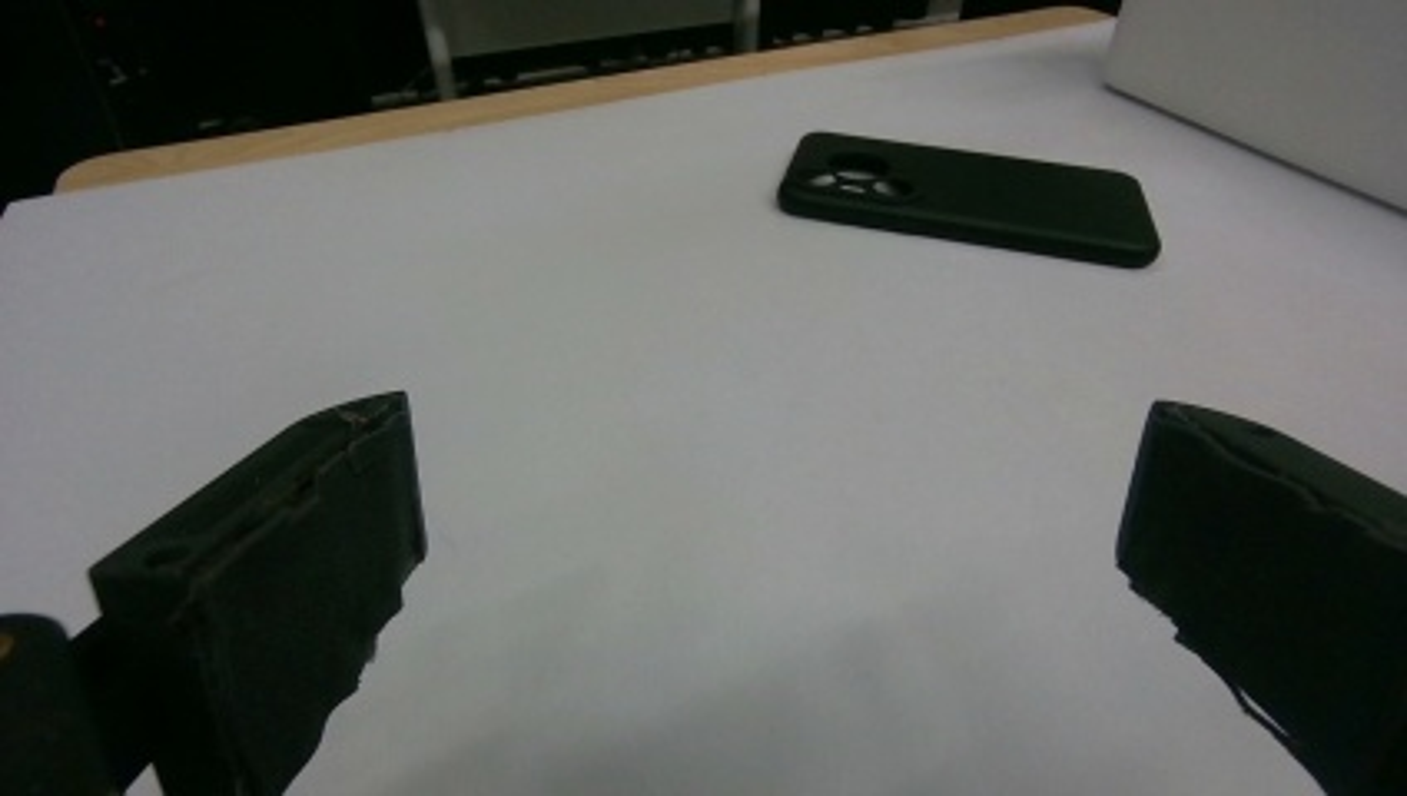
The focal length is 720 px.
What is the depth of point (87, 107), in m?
1.085
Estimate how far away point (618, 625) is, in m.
0.178
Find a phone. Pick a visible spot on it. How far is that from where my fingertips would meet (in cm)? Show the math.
Where the fingertips would meet: at (764, 446), depth ≈ 11.4 cm
Phone: at (973, 197), depth ≈ 32.5 cm
Ahead = object depth − fingertip depth = 32.5 − 11.4 = 21.1 cm
Right of the fingertips ≈ 11.3 cm
Down from the fingertips ≈ -9.9 cm
Straight-line distance = √(ahead² + right² + down²) = √(21.1² + 11.3² + (-9.9)²) = 25.9 cm
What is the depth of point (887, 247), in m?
0.310
